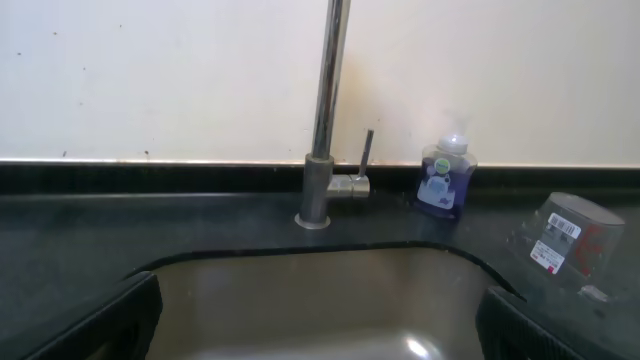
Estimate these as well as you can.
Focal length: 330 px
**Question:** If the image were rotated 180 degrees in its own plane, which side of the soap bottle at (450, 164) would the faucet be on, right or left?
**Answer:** Right.

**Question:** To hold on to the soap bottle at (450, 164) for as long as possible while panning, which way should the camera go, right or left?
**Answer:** Right.

